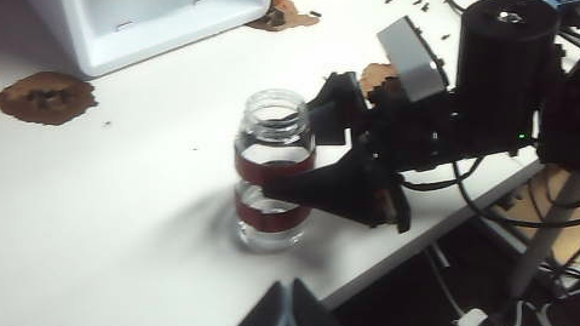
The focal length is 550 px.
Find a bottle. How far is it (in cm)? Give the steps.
Position in the image: (273, 142)
Edges: (237, 170), (306, 170)
Apparent span = 306 - 237 = 69 px
Physical span ~ 5.2 cm
Distance from the camera = focal length * physical span / apparent span = 550 * 5.2 / 69 = 41.4 cm
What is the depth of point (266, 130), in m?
0.388
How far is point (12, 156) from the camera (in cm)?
54.2
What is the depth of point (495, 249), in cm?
136.4
